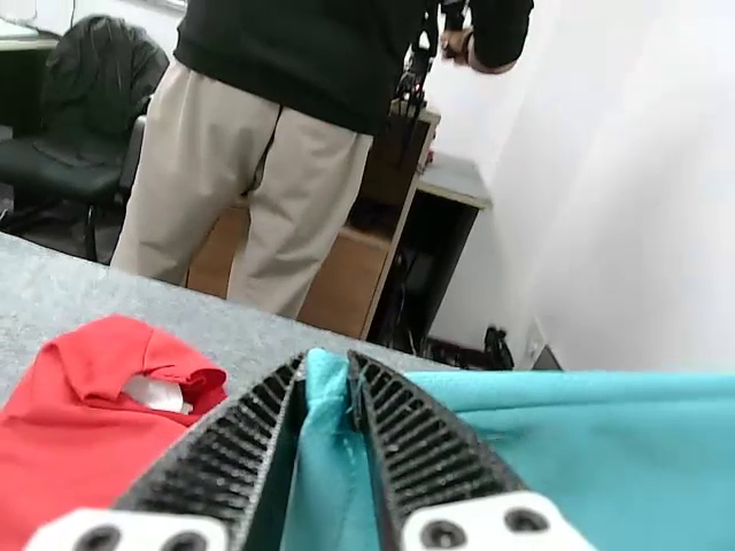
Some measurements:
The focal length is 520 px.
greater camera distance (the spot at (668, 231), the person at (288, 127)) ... spot at (668, 231)
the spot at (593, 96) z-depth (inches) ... 50.6
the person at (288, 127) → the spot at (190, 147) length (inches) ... 6.1
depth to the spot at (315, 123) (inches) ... 30.6
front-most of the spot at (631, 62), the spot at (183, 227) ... spot at (183, 227)
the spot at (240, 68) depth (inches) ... 28.6
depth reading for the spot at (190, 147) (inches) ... 31.3
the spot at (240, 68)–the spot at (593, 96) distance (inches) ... 37.1
